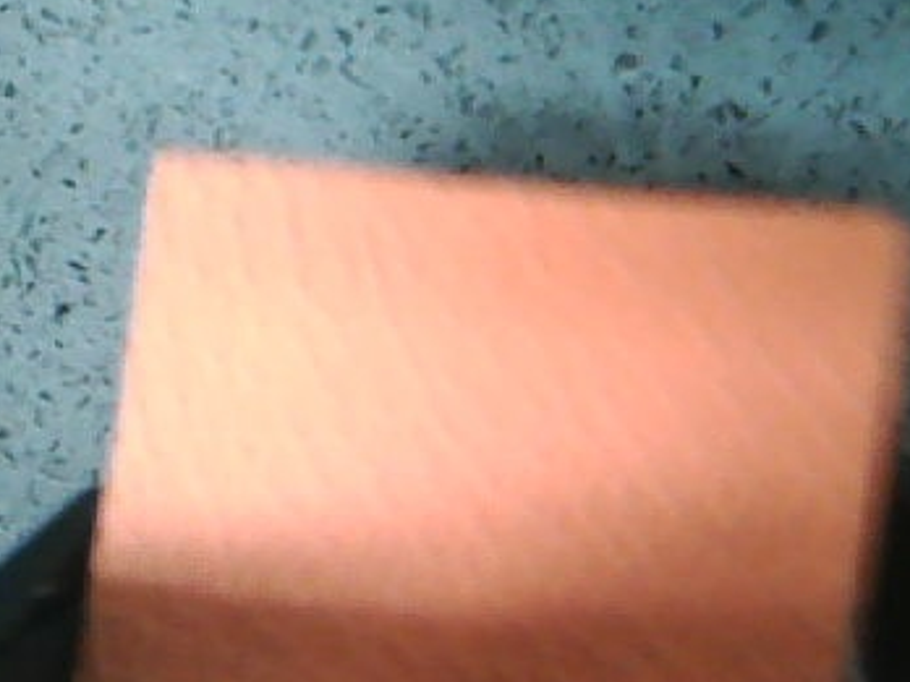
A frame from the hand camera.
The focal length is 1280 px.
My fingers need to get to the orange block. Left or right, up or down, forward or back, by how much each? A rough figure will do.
Left by 0.00 metres; up by 0.02 metres; back by 0.02 metres.
